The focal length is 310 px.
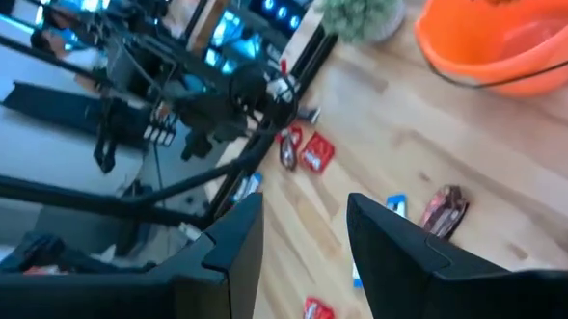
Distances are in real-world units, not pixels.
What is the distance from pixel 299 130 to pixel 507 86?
1.378 feet

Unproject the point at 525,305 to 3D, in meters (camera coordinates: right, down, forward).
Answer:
(0.032, 0.019, 0.041)

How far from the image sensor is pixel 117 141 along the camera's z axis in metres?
1.79

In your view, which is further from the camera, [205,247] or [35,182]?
[35,182]

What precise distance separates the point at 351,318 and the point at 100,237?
2523 mm

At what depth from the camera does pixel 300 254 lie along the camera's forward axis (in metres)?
0.60

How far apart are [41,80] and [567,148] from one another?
4.68 meters

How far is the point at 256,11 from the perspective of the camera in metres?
2.08

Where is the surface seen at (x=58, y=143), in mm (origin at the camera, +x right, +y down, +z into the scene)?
(-2731, -198, 3746)

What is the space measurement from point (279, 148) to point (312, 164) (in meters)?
0.14

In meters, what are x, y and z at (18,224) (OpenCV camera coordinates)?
(-3.151, 0.768, 3.678)

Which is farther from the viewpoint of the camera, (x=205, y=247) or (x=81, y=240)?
(x=81, y=240)

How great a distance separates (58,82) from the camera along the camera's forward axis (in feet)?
12.19

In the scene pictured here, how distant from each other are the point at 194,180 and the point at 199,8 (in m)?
1.26

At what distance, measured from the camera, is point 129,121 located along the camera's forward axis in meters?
1.81

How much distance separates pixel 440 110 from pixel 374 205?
0.43 meters

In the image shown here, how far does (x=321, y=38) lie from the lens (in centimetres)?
72.8

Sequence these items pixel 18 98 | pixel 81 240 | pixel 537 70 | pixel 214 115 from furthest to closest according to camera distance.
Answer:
pixel 18 98, pixel 81 240, pixel 214 115, pixel 537 70

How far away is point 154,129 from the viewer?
72.94 inches

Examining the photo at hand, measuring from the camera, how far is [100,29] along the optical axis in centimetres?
52.0

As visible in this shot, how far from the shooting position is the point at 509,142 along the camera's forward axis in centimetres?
38.2

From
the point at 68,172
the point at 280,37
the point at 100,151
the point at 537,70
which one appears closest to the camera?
the point at 537,70
